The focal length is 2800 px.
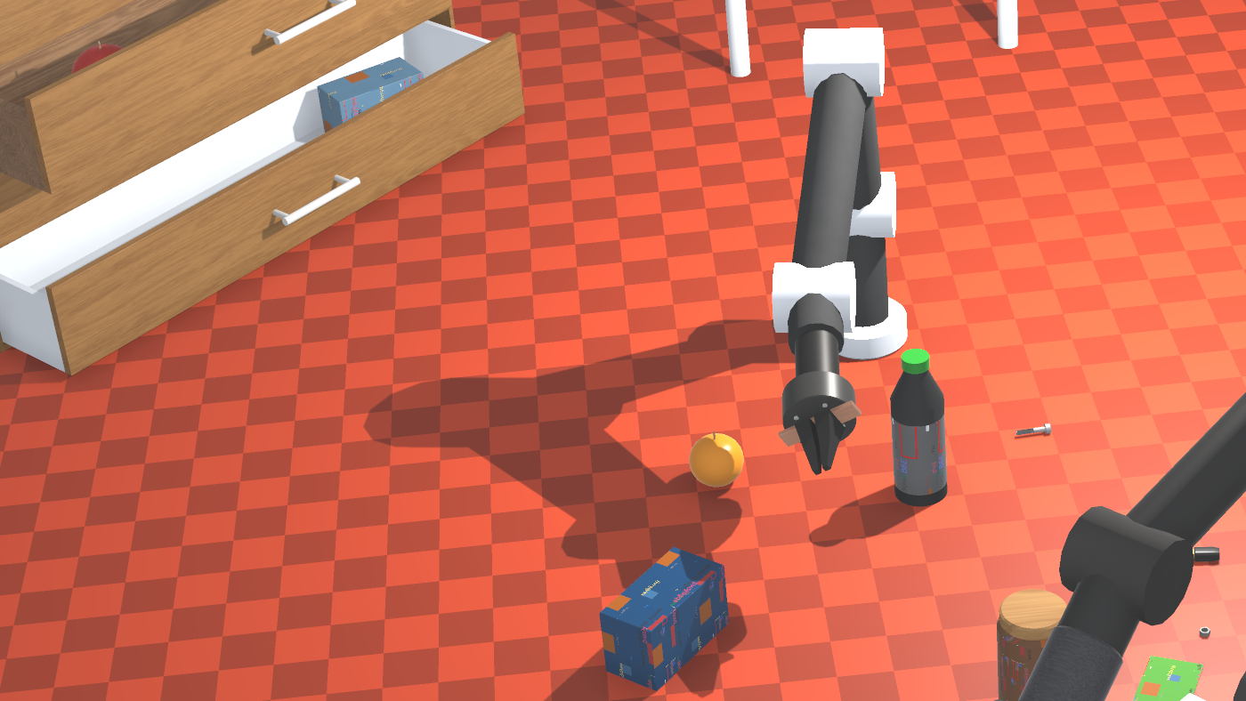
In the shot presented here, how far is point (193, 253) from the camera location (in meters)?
3.514

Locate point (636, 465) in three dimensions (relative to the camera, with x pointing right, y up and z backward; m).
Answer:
(0.016, -0.130, -3.166)

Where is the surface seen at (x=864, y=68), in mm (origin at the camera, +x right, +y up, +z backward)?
(261, 304, -3029)

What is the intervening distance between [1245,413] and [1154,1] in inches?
73.77

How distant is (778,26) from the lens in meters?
4.082

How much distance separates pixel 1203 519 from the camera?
7.293ft

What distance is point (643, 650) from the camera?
2.806 meters

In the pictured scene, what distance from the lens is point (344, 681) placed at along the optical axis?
2.885 meters

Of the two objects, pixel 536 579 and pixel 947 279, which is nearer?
pixel 536 579

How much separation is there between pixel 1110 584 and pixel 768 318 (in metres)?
1.257

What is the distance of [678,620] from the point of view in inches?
111.14

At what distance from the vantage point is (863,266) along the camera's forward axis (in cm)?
326.0

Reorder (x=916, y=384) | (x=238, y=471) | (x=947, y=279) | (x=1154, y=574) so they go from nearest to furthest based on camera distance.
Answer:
(x=1154, y=574) → (x=916, y=384) → (x=238, y=471) → (x=947, y=279)

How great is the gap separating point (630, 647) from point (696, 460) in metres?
0.337

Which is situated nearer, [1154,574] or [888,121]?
[1154,574]

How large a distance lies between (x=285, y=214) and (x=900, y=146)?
2.701 feet

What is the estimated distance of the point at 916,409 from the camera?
298.5 cm
